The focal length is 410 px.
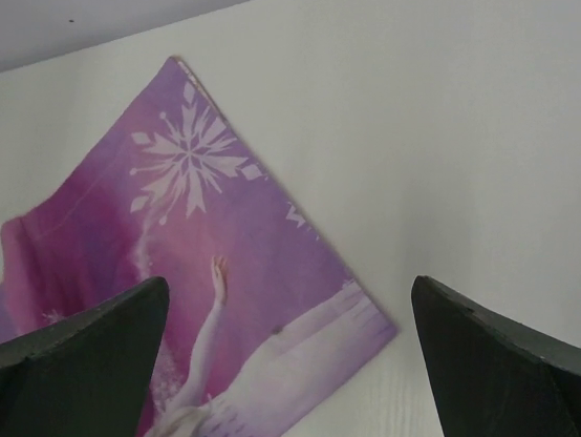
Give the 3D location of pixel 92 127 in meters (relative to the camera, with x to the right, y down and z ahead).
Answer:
(-0.255, -0.117, 0.535)

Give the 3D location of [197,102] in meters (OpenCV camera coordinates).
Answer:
(-0.103, -0.128, 0.460)

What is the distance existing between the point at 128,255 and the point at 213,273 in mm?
114

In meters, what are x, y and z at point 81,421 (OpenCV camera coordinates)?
(-0.046, 0.044, 0.089)

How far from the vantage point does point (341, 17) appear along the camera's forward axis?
0.402 meters

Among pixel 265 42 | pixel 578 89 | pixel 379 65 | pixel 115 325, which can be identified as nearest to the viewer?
pixel 115 325

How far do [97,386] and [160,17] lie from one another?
52.6 centimetres

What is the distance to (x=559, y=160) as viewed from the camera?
0.284 metres

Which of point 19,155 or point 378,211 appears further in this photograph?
point 19,155

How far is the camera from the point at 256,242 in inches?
14.88

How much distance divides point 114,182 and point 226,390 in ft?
0.908

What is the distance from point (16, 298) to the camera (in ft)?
1.480

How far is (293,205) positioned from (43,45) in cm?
50.1

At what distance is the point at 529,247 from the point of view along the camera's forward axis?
0.279m

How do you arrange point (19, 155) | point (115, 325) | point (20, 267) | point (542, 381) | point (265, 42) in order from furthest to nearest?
point (19, 155), point (20, 267), point (265, 42), point (115, 325), point (542, 381)

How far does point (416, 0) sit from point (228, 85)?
204 mm

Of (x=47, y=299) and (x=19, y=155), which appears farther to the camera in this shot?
(x=19, y=155)

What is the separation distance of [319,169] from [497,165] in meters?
0.145

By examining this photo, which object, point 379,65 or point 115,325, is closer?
point 115,325

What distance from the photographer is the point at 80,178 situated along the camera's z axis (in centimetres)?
51.8

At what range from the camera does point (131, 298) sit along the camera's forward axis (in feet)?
0.384

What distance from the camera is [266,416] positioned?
13.05 inches

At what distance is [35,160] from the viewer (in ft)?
1.887
